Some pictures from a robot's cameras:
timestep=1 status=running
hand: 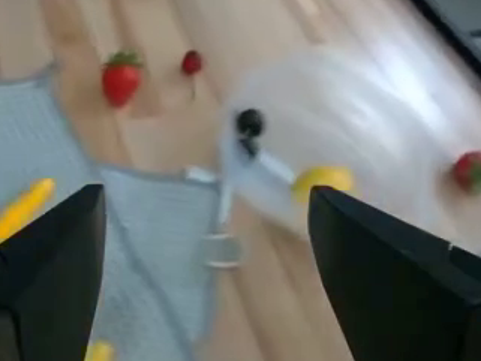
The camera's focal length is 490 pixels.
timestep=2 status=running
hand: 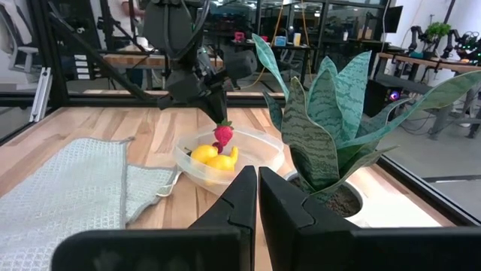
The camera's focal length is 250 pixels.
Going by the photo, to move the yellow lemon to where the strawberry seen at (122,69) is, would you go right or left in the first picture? left
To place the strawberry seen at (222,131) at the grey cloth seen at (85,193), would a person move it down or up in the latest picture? down
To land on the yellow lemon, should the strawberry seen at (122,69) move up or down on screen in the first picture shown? down
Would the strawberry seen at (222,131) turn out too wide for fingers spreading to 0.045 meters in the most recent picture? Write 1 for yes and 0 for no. 0
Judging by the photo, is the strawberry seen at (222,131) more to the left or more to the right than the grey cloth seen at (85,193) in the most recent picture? right
